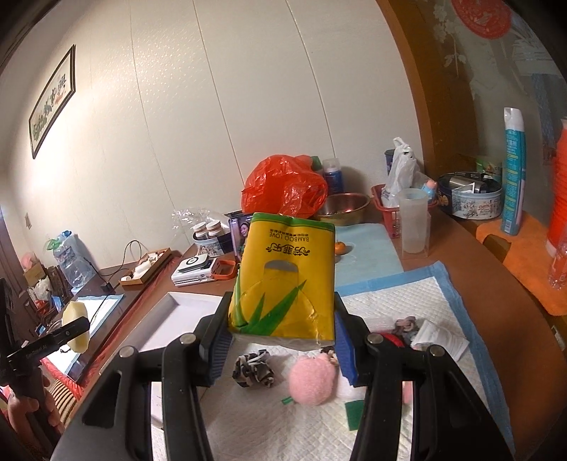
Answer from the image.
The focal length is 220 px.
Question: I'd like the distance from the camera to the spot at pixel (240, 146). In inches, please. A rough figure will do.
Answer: 32 in.

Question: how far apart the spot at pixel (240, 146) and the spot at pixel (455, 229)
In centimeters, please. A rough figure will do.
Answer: 83 cm.

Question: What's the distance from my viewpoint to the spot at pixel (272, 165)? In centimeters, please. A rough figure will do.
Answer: 64 cm.

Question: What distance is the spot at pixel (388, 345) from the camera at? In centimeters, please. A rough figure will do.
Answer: 7 cm.

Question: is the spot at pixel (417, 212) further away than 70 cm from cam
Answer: No.

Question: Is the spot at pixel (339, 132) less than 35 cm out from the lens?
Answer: No.

